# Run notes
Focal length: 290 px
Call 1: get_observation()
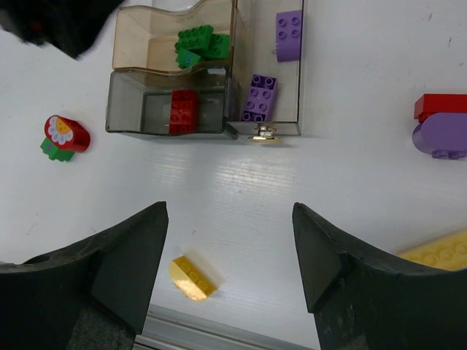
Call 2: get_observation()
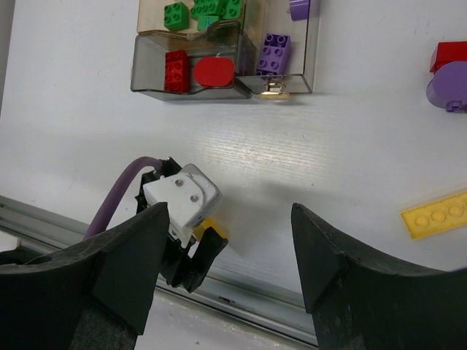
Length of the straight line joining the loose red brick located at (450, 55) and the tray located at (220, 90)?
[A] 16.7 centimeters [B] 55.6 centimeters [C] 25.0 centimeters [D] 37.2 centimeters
[C] 25.0 centimeters

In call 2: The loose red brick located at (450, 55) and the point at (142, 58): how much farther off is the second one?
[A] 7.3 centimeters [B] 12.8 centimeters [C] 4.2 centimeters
[B] 12.8 centimeters

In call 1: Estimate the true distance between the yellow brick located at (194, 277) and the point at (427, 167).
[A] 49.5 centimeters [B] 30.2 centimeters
[B] 30.2 centimeters

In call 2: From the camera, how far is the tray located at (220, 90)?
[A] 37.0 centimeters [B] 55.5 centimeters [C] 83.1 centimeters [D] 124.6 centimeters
[A] 37.0 centimeters

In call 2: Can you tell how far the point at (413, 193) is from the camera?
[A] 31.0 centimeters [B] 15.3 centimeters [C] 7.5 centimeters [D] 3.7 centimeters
[A] 31.0 centimeters

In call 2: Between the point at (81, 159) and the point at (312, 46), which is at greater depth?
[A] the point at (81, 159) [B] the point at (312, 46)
[A] the point at (81, 159)

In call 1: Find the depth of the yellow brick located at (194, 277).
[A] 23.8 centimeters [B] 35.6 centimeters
[B] 35.6 centimeters

